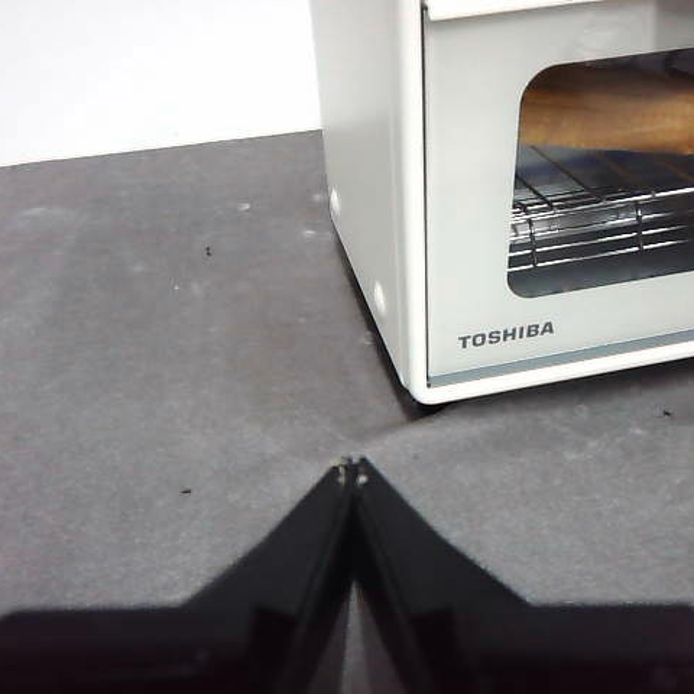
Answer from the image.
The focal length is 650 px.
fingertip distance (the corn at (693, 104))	0.26 m
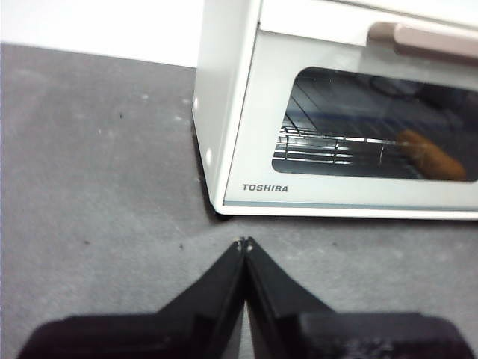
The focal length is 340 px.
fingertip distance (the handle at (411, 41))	0.17 m
